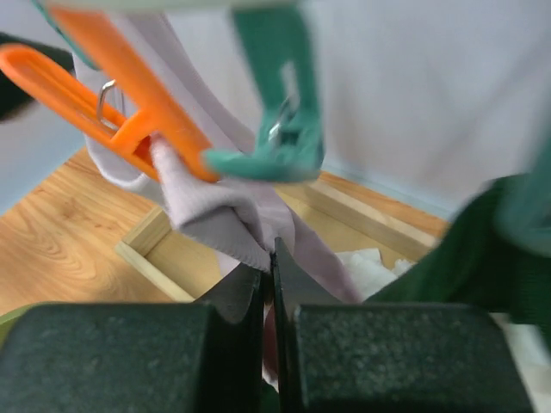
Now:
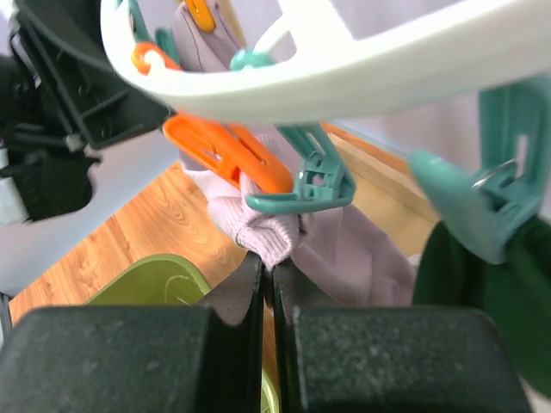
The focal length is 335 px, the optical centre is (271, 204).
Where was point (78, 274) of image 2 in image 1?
out of view
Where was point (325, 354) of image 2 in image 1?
on the gripper
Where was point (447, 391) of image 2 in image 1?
on the gripper
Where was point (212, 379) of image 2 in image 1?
on the gripper
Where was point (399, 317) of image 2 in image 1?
on the gripper
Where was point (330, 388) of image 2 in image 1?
on the gripper
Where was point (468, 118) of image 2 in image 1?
[363, 118]
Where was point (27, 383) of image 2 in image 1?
on the gripper
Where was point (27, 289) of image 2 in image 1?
out of view
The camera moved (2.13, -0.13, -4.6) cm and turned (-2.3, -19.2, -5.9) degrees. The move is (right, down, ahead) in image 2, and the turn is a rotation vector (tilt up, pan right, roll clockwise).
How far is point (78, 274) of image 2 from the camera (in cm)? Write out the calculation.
Same point in image 1: out of view, so can't triangulate
Depth ≈ 64.3 cm
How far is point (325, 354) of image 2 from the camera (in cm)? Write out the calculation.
Same point in image 1: it moves with the camera, so can't triangulate
Depth ≈ 3.4 cm
